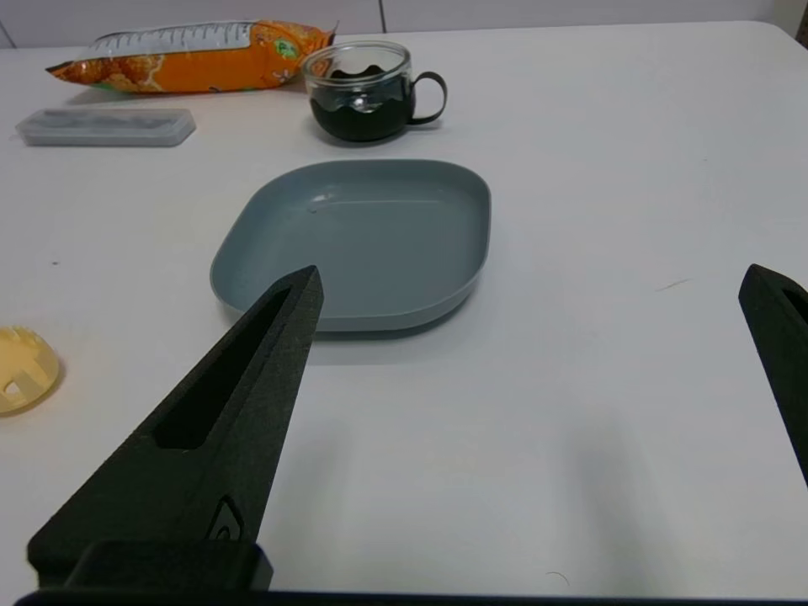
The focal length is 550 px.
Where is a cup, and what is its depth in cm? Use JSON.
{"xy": [367, 102], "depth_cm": 36.1}
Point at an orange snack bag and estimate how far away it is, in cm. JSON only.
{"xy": [225, 55], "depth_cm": 44.5}
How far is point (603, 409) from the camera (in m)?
0.22
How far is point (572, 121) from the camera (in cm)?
40.3
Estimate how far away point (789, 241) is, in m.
0.29
